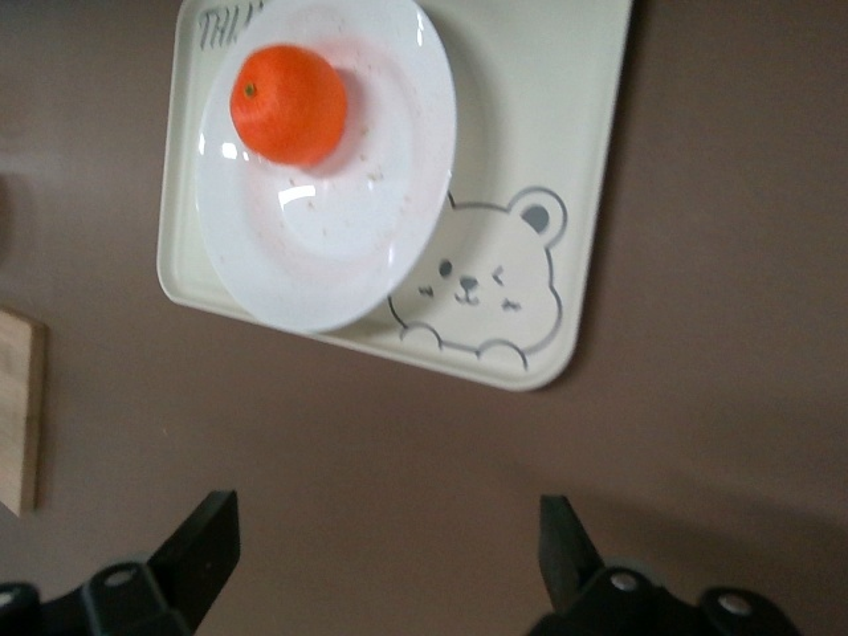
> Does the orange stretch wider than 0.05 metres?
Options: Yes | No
Yes
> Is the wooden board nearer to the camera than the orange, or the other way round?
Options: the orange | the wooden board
the orange
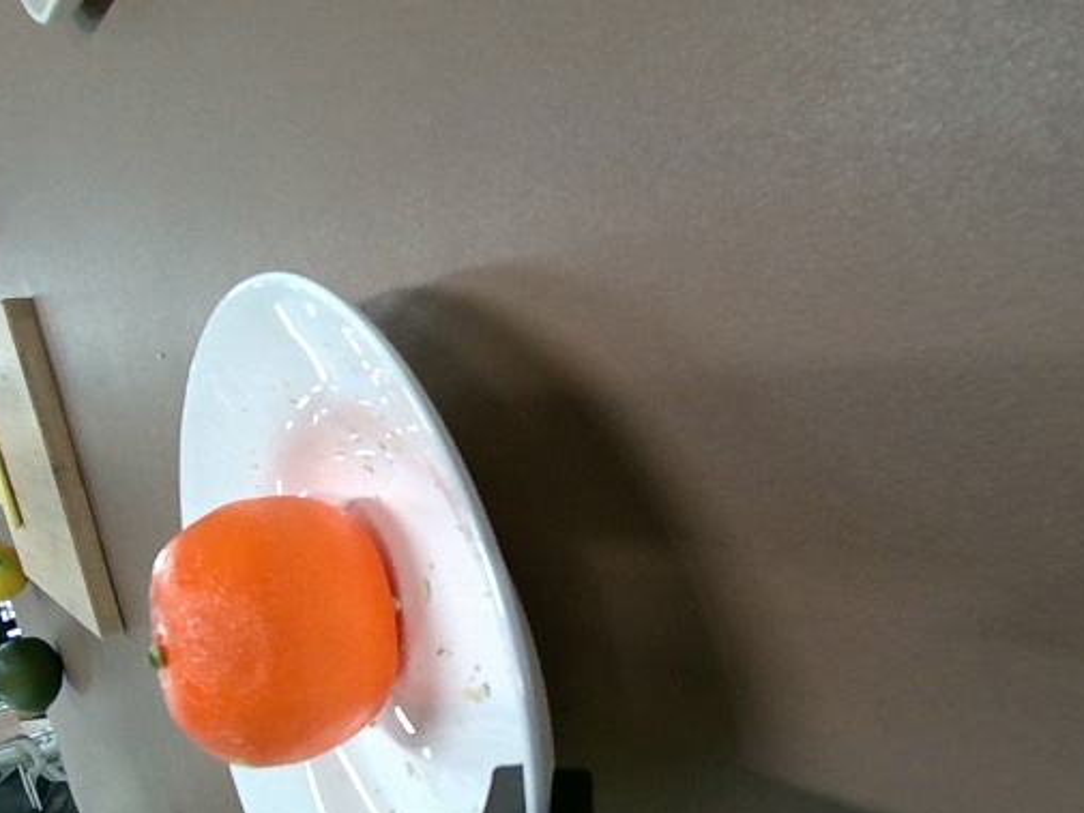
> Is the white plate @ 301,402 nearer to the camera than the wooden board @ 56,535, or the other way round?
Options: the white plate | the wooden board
the white plate
